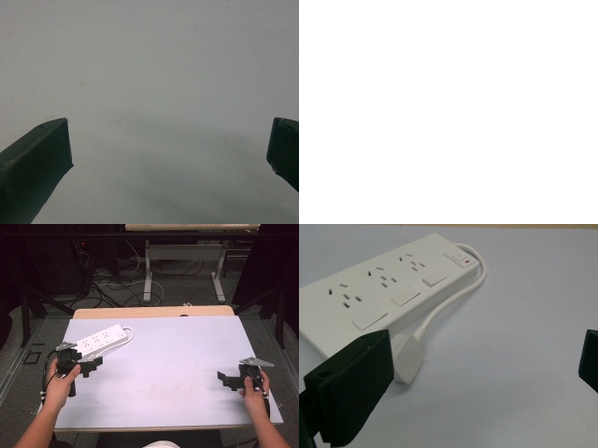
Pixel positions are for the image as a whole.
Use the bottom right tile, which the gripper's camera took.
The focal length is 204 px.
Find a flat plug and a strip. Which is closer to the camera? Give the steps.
Flat plug: pixel (410, 357), depth ≈ 17.8 cm
Strip: pixel (376, 290), depth ≈ 20.9 cm
Compare the depths: 17.8 < 20.9
Closer: flat plug
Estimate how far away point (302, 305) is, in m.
0.180
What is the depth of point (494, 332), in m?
0.247
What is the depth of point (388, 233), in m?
0.303
